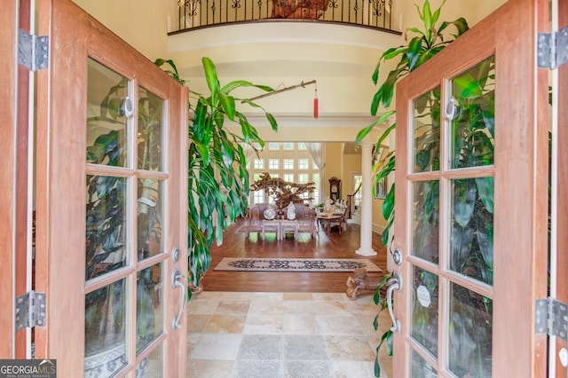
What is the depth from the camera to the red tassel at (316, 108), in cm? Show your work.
Edge pixels: (316, 97), (316, 118)
Real span across the view ≈ 26.9 cm
Span in the image = 118 - 97 = 21 px
Focal length ≈ 250 px
Distance = focal length × real span / span in the image = 250 × 26.9 / 21 = 320.2 cm
